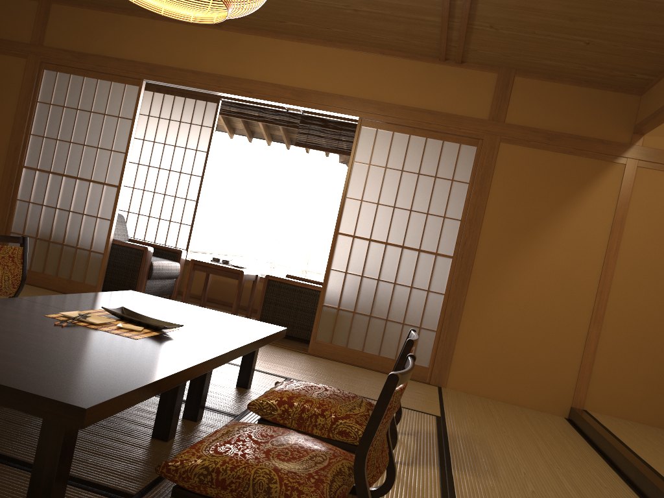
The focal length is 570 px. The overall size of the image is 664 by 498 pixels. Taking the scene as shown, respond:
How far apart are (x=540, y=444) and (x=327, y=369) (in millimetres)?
1510

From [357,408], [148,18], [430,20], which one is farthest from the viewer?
[148,18]

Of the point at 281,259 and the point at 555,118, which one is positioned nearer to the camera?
the point at 555,118

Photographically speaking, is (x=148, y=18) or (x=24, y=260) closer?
(x=24, y=260)

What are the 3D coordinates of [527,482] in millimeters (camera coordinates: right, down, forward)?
(895, 1018, 2633)

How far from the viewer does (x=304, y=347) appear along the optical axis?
4857 millimetres

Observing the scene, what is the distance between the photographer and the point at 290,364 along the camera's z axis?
160 inches

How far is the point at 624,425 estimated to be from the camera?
3994mm

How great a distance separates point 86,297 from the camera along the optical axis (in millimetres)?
2880

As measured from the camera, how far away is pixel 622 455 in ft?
10.3

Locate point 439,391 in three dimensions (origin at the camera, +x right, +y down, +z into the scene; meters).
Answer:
(0.79, 0.97, 4.24)

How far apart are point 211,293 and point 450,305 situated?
3098 millimetres

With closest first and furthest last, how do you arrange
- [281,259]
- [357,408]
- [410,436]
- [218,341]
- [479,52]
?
1. [218,341]
2. [357,408]
3. [410,436]
4. [479,52]
5. [281,259]

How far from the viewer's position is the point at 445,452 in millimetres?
2813

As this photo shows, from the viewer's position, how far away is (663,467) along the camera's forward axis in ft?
10.1

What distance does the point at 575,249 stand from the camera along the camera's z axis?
431 centimetres

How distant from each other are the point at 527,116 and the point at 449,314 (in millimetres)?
1628

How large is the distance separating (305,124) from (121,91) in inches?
135

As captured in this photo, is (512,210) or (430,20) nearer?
(430,20)

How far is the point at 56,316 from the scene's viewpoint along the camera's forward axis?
229 cm

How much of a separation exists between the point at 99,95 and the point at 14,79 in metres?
3.56

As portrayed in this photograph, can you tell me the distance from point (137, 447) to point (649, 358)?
3.70 meters

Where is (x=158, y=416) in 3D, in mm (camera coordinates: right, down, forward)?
(-664, 598, 2201)
